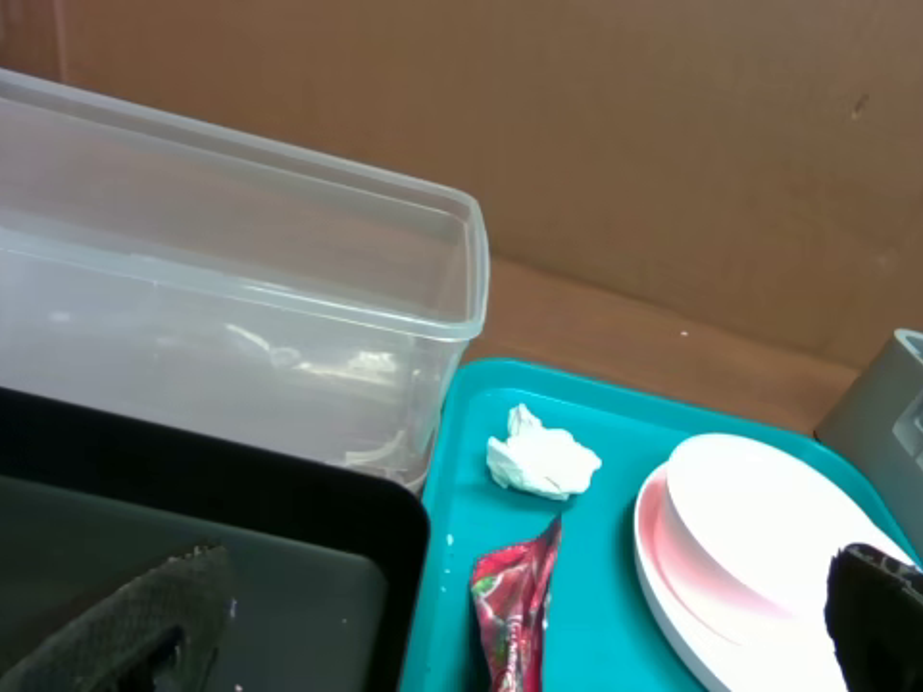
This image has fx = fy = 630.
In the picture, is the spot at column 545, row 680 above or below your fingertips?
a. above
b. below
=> b. below
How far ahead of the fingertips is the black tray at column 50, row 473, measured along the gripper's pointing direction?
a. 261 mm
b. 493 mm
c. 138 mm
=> c. 138 mm
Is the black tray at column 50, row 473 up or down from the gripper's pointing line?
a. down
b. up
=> a. down
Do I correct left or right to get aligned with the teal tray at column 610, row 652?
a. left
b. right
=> b. right
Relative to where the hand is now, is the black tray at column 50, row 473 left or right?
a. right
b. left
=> b. left
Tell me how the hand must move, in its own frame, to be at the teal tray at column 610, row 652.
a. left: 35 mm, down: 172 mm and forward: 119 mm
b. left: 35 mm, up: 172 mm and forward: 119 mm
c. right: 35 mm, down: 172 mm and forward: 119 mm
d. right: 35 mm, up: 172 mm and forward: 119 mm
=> c. right: 35 mm, down: 172 mm and forward: 119 mm
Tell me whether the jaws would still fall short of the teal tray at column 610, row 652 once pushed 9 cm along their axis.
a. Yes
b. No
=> a. Yes
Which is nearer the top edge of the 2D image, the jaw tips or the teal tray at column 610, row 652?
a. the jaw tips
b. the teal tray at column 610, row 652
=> a. the jaw tips
